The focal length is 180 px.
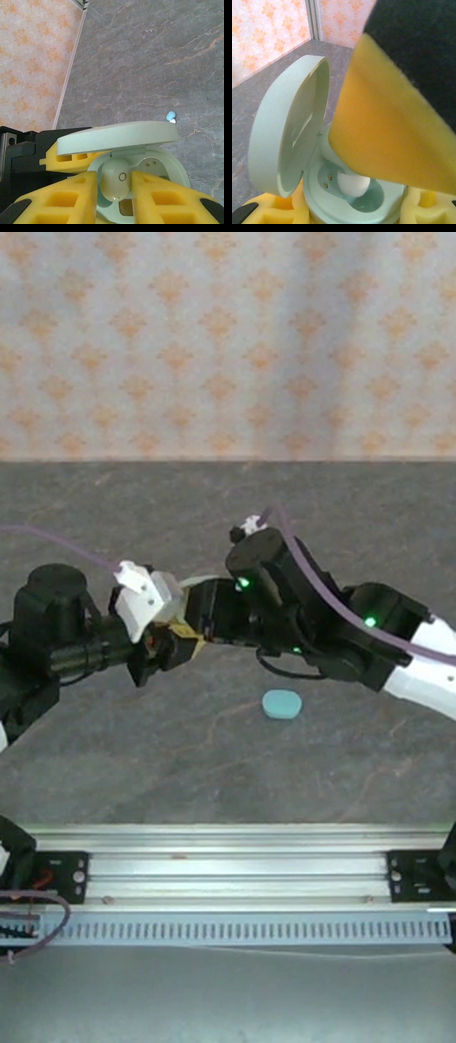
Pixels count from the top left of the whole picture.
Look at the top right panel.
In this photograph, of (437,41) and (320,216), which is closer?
(437,41)

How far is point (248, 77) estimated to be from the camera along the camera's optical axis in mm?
628

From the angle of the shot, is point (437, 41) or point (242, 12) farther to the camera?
point (242, 12)

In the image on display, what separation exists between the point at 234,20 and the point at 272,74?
18.3 centimetres

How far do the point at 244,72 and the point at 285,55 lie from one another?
6.78 inches

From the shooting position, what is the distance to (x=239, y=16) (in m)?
0.554

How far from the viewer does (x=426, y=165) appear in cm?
3.4

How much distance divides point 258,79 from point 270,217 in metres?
0.630

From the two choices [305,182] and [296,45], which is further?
[296,45]

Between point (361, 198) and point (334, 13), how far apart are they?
0.821m

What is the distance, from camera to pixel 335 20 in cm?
77.8

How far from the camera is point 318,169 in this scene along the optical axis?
7.4 cm

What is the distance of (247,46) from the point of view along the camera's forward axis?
60.4 cm

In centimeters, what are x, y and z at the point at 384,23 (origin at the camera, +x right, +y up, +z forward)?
(0.6, 1.4, 2.8)

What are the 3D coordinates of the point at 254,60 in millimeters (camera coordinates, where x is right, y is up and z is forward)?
(-308, 176, 643)

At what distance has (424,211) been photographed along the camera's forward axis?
0.199ft

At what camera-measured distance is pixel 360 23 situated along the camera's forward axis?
28.70 inches
